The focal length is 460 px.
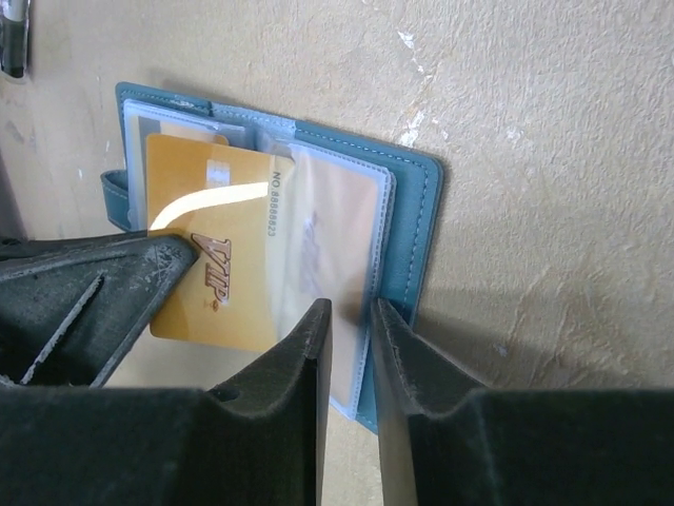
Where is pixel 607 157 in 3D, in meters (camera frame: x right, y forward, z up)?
(0.059, 0.097, 0.021)

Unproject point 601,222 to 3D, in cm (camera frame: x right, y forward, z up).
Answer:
(6.0, 10.1, 0.7)

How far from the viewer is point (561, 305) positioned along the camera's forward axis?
11.1cm

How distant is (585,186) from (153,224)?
0.492ft

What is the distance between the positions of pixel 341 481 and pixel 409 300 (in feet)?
0.329

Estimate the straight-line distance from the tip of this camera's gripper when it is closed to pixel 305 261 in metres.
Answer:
0.026

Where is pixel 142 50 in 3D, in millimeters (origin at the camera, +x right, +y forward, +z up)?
(-90, 215, 94)

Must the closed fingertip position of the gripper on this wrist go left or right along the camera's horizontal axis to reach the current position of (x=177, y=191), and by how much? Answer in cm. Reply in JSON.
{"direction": "left", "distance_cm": 6.4}

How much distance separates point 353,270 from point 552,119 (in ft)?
0.243

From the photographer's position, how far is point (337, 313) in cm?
16.1

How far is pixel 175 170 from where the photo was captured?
0.560 feet

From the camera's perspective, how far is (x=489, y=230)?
12.0 centimetres

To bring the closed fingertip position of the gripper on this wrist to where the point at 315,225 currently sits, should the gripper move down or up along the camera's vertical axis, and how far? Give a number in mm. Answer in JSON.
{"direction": "up", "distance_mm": 27}

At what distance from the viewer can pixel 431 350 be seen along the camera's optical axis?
9.8 centimetres

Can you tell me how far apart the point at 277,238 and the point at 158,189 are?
0.163ft

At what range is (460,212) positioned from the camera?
0.124m

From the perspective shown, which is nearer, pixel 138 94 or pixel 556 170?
pixel 556 170

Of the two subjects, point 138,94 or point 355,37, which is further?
point 138,94

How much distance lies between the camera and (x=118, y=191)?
8.54 inches

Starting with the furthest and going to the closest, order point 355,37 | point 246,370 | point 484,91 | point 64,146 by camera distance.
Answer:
point 64,146 > point 355,37 > point 484,91 > point 246,370

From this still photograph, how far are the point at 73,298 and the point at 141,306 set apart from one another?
0.081 feet

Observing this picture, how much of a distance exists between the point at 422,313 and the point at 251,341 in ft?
0.263

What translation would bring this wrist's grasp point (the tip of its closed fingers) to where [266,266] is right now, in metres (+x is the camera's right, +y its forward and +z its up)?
(-0.031, 0.025, 0.013)

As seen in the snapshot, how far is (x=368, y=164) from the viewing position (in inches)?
5.39

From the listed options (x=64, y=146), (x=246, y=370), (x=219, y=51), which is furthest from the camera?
(x=64, y=146)

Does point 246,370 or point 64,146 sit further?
point 64,146

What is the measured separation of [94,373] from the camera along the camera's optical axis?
0.595ft
